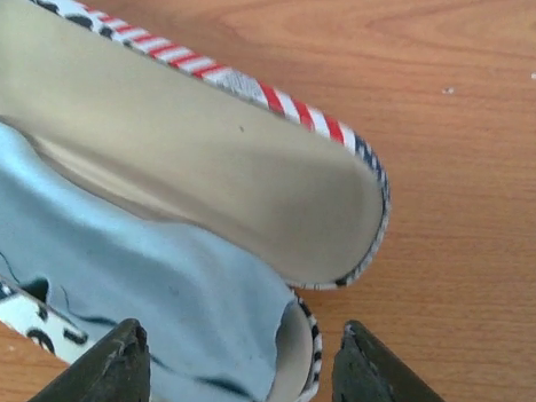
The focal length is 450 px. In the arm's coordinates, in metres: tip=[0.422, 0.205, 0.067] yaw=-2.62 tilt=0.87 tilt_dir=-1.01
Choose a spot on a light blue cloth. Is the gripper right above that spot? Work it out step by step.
Light blue cloth: at (210, 302)
Spot straight below the gripper: (246, 344)
Gap right in the picture ~ -0.010 m
Gap up in the picture ~ 0.011 m
Picture right, in the arm's axes = (cos(yaw), sin(yaw)) = (cos(-2.62), sin(-2.62)) = (-0.867, -0.498)
Picture up, in the arm's axes = (-sin(yaw), cos(yaw)) = (0.498, -0.867)
Move = gap right * picture right + gap up * picture up = -0.010 * (-0.867, -0.498) + 0.011 * (0.498, -0.867) = (0.014, -0.005) m
Target = tip + move = (0.422, 0.205) + (0.014, -0.005) = (0.436, 0.200) m
Distance to move = sqrt(0.014**2 + (-0.005)**2) = 0.015 m
Lined up (within 0.02 m)? 0.015 < 0.02, so yes
